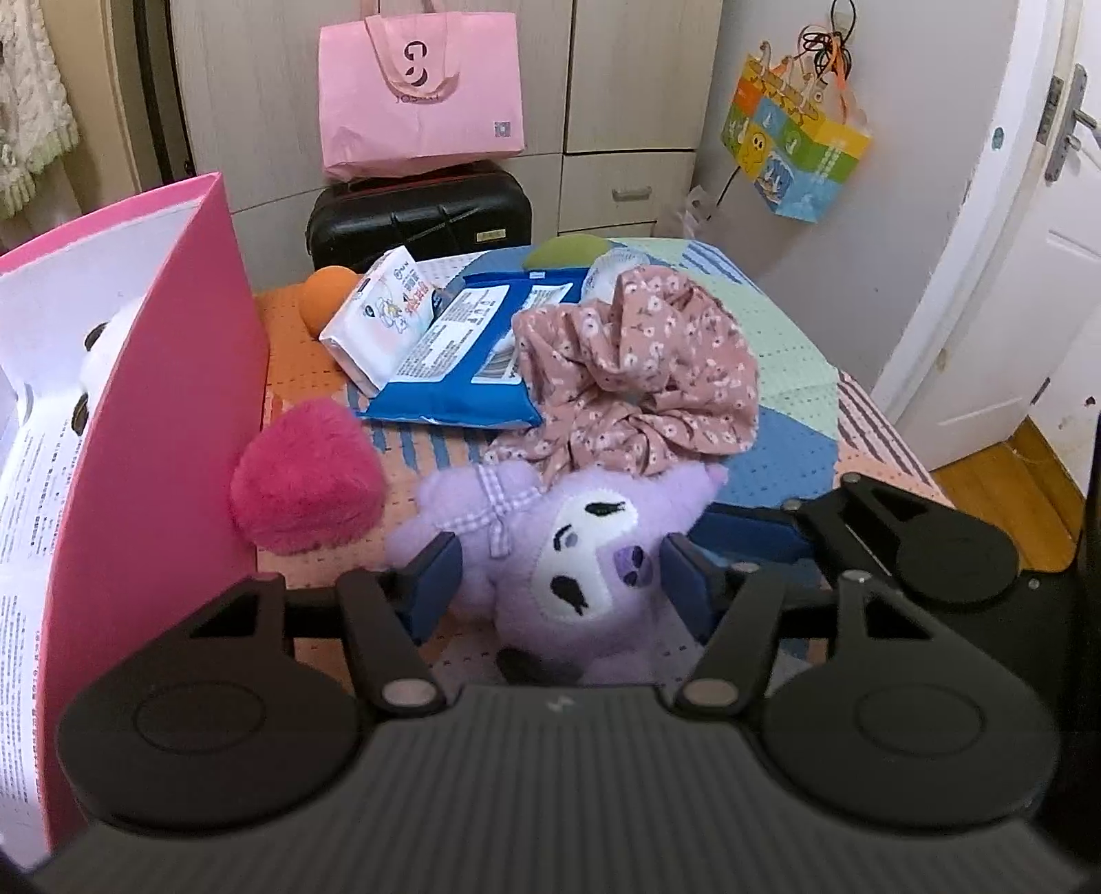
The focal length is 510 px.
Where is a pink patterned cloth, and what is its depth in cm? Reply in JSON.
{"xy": [644, 383], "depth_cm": 19.0}
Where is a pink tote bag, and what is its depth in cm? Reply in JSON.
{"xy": [414, 94], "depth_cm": 65.0}
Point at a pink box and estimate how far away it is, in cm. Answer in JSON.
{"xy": [143, 541], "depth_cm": 9.4}
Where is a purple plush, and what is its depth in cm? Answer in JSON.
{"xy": [559, 566], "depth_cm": 15.0}
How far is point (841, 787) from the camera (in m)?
0.038
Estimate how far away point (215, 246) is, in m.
0.182
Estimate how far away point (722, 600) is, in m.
0.101
